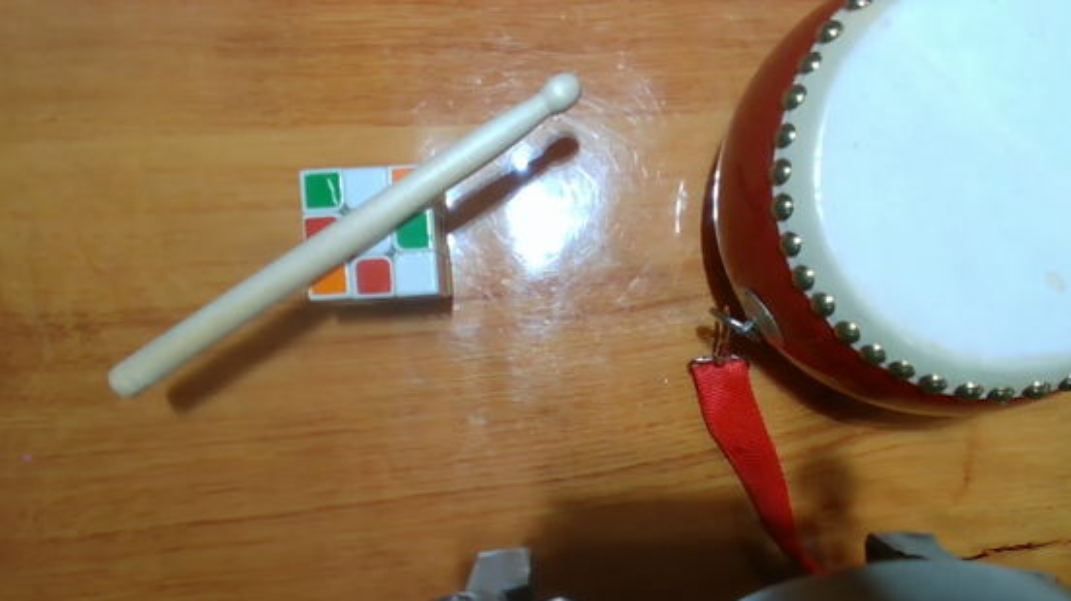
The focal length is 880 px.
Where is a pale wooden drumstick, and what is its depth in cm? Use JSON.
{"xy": [396, 204], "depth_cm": 35.9}
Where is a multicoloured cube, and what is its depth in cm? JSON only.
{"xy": [400, 270], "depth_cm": 37.0}
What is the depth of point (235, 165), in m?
0.42
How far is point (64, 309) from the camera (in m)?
0.43
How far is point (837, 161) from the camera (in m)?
0.31
